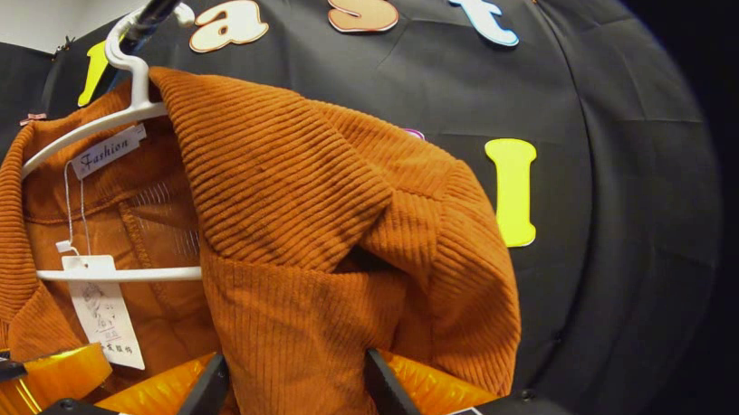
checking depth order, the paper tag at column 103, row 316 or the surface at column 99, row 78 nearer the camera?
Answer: The paper tag at column 103, row 316, by the look of it.
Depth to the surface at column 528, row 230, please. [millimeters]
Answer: It's roughly 647 mm from the lens.
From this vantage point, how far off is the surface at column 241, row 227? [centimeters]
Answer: About 9.9 cm.
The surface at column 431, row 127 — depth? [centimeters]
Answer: 63.8 cm from the camera.
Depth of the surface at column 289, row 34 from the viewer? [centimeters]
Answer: 61.3 cm from the camera.
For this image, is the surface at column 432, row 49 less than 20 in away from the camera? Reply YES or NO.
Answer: NO
